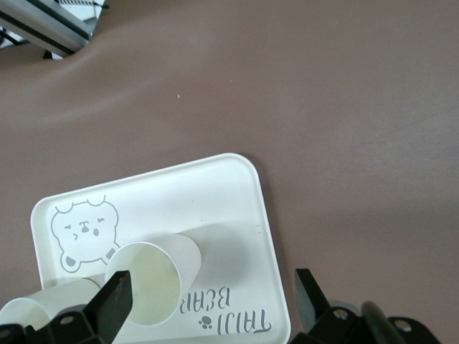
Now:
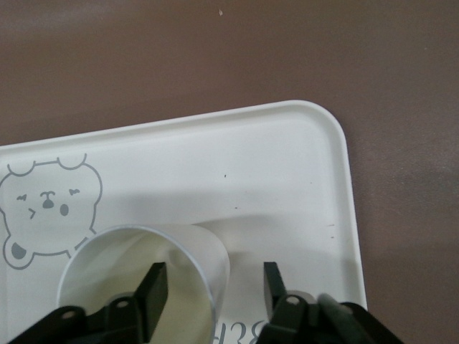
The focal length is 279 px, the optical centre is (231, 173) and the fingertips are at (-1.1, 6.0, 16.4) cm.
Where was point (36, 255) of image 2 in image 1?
[82, 262]
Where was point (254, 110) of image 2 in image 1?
[203, 161]
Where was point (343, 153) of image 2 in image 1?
[257, 182]
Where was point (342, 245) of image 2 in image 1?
[264, 237]
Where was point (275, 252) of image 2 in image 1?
[227, 245]
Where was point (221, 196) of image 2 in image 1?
[191, 213]
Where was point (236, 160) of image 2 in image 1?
[198, 191]
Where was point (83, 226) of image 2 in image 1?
[109, 241]
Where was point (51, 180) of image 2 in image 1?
[85, 214]
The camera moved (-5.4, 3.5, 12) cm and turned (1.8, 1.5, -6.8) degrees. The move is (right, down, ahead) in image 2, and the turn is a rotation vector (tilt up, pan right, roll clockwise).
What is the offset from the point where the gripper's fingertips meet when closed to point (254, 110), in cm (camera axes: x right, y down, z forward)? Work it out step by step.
Match in image 1: (203, 161)
Lens distortion: small
Without the rotation = (203, 161) rotated by (-1.8, -1.5, 6.8) degrees = (197, 166)
Disparity in x = 197 − 254 = -57 px
Pixels from centre = 197 − 231 = -34 px
Depth = (focal length × move right − pixels from centre × move ahead) ÷ disparity = (279 × (-5.4) − (-34) × 12) ÷ (-57) = (-1506.6 − (-408)) ÷ (-57) = -1098.6 ÷ (-57) = 19.3 cm
Right of the camera = (x − centre x) × depth ÷ focal length = (254 − 231) × 19.3 ÷ 279 = 1.6 cm
Down from the camera = (y − centre y) × depth ÷ focal length = (110 − 173) × 19.3 ÷ 279 = -4.4 cm
Offset = (right, down, depth) − fingertips = (1.6, -4.4, 19.3) − (-1.1, 6.0, 16.4) = (2.7, -10.4, 2.9) cm
Is that point where the fingertips would close? no
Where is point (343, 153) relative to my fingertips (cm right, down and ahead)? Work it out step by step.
Match in image 1: (257, 182)
Lens distortion: small
Without the rotation = (257, 182) rotated by (-1.8, -1.5, 6.8) degrees = (248, 193)
Disparity in x = 248 − 343 = -95 px
Pixels from centre = 248 − 231 = 17 px
Depth = (focal length × move right − pixels from centre × move ahead) ÷ disparity = (279 × (-5.4) − 17 × 12) ÷ (-95) = (-1506.6 − 204) ÷ (-95) = -1710.6 ÷ (-95) = 18.0 cm
Right of the camera = (x − centre x) × depth ÷ focal length = (343 − 231) × 18.0 ÷ 279 = 7.2 cm
Down from the camera = (y − centre y) × depth ÷ focal length = (153 − 173) × 18.0 ÷ 279 = -1.3 cm
Offset = (right, down, depth) − fingertips = (7.2, -1.3, 18.0) − (-1.1, 6.0, 16.4) = (8.3, -7.3, 1.6) cm
Is that point where the fingertips would close? no
